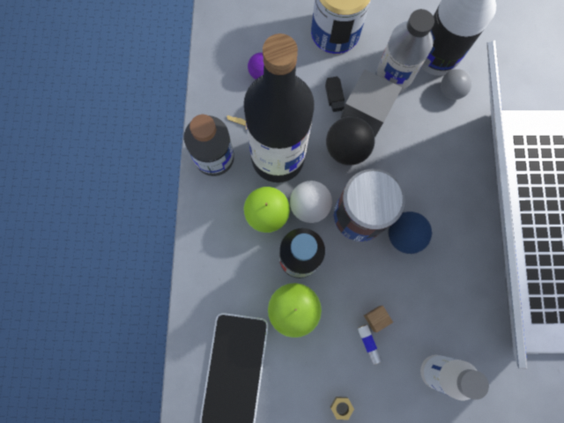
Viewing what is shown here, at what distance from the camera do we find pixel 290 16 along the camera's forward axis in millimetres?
777

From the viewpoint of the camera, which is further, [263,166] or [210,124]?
[263,166]

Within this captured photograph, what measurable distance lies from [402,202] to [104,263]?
0.986 meters

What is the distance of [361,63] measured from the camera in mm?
763

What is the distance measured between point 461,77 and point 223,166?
13.92 inches

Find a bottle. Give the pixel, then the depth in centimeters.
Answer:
[407,49], 64.2 centimeters

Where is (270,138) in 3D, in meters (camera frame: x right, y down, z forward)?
(-0.013, -0.078, 0.548)

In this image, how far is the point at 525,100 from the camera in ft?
2.475

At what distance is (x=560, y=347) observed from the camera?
2.206 ft

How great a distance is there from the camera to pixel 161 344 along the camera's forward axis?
4.346ft

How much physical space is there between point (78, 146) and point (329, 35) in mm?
954

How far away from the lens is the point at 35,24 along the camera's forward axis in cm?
150.1

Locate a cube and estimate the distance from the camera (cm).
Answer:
[371,100], 69.0 cm

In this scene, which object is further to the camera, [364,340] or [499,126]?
[364,340]

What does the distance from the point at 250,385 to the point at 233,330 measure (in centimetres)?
7.2

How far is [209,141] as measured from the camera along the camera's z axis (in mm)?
625

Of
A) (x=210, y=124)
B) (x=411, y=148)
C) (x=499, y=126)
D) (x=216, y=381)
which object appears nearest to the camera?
(x=499, y=126)

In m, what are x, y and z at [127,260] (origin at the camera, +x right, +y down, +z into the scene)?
(-0.413, 0.130, 1.367)

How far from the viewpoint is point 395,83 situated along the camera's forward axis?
71.9cm
